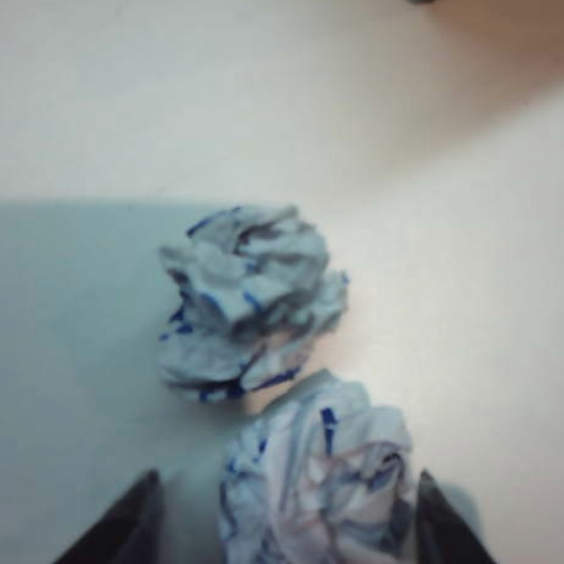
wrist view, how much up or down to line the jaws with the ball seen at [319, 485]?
Up 0.004 meters.
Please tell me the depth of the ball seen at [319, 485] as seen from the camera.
0.092 meters.
